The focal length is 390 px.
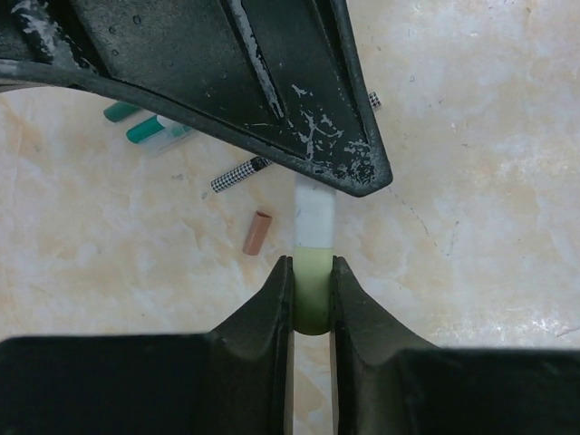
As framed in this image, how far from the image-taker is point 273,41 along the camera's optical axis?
95 mm

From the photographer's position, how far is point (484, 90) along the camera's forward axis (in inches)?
8.91

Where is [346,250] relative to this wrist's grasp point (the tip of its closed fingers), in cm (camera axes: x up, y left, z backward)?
(-0.3, -2.9, -11.7)

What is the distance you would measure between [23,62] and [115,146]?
0.249m

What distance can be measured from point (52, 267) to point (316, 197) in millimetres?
319

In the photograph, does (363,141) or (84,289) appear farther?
(84,289)

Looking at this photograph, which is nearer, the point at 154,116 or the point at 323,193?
the point at 323,193

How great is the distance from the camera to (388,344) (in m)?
0.071

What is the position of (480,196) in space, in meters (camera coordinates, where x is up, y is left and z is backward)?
(0.013, -0.118, -0.235)

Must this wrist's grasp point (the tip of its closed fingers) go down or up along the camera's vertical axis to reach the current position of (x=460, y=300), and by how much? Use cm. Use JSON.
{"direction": "down", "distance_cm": 3.5}

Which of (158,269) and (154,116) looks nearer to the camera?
(154,116)

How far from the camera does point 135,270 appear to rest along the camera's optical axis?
32.2 centimetres

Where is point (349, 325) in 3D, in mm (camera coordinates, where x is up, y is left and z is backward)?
(-23, -13, -84)

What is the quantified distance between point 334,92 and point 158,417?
8.8 centimetres

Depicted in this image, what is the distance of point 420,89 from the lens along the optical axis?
238mm

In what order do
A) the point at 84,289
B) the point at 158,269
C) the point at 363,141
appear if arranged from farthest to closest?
1. the point at 84,289
2. the point at 158,269
3. the point at 363,141

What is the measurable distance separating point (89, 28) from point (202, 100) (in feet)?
0.088

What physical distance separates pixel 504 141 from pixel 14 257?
1.331ft

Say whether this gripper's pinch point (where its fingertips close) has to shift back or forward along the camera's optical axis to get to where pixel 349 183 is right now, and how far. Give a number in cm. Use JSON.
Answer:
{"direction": "back", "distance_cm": 3.8}

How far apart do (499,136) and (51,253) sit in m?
0.361

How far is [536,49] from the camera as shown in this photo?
21.5 cm

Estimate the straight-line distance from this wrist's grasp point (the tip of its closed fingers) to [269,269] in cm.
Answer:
14.0

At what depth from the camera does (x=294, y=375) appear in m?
0.291

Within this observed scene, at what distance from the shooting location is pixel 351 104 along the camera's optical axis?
103 millimetres

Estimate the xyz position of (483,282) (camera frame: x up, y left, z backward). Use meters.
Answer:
(-0.041, -0.123, -0.241)

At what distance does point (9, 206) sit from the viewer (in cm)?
35.5

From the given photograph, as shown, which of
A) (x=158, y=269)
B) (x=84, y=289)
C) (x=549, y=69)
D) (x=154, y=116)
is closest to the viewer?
(x=549, y=69)
